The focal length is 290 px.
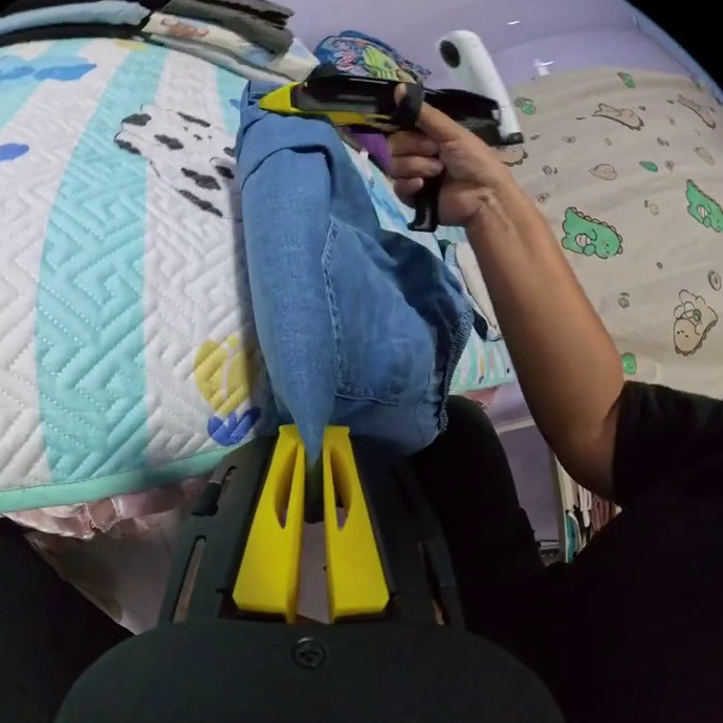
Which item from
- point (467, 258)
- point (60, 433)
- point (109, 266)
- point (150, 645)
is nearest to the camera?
point (150, 645)

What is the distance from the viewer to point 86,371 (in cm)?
12.1

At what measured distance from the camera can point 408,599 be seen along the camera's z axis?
0.176 ft

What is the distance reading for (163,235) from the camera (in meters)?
0.176

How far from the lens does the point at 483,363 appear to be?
86.7 cm

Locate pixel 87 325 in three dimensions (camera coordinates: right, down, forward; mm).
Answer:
(-154, -31, 124)

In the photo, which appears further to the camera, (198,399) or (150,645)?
(198,399)

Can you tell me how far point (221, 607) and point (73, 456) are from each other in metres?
0.151

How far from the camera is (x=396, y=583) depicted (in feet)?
0.189

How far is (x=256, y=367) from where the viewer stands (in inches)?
8.89

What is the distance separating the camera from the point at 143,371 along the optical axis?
0.152m

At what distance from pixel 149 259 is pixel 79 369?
0.087 m

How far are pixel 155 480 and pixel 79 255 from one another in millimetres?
162

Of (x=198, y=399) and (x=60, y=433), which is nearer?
(x=60, y=433)

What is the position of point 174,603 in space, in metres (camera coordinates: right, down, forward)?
(-0.043, 0.055, 0.044)

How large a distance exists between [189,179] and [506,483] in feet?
1.847

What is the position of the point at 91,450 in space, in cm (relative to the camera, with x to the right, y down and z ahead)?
(-15.9, 4.4, 12.1)

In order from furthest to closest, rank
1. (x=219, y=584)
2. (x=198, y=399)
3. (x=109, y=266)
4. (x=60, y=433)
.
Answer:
(x=198, y=399) > (x=109, y=266) > (x=60, y=433) > (x=219, y=584)

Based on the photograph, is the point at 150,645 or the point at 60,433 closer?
the point at 150,645

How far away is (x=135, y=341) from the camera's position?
14.9cm

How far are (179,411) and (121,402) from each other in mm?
42

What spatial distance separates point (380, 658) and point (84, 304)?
208 mm

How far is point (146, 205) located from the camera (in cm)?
17.2
